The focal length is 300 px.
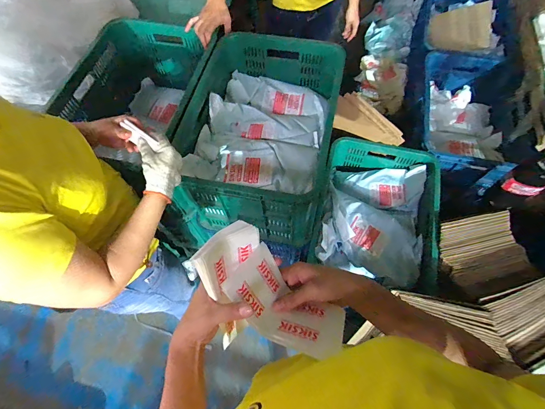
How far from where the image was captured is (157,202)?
1.843ft

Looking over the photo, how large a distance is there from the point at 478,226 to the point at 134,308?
38.03 inches

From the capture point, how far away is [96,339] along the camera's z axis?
1.29 meters

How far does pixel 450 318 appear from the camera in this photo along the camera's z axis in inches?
29.15

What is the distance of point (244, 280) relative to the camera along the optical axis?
38.5cm

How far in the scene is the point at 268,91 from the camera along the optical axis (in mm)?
939

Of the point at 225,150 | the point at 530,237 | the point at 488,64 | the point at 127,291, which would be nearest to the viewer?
the point at 127,291

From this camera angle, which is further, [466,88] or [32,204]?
[466,88]

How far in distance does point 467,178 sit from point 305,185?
71.2 cm

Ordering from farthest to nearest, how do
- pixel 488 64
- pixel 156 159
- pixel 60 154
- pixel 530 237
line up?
pixel 488 64
pixel 530 237
pixel 156 159
pixel 60 154

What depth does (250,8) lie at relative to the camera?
1.56m

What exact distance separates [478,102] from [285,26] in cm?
85.0

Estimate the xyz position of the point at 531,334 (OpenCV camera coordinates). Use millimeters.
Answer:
(648, 325, 757)

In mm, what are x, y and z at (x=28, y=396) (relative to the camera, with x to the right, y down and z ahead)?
(-977, 768, 1210)

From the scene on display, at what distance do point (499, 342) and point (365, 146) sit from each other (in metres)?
0.67

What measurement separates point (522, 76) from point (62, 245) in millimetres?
1435

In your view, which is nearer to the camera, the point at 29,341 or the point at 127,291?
the point at 127,291

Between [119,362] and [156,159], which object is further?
[119,362]

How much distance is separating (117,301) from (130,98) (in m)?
0.72

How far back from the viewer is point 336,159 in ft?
3.77

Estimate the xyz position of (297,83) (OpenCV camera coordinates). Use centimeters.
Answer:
(7.9, -37.7, 94.1)

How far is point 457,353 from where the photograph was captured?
39.0cm

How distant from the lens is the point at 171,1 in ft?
4.04
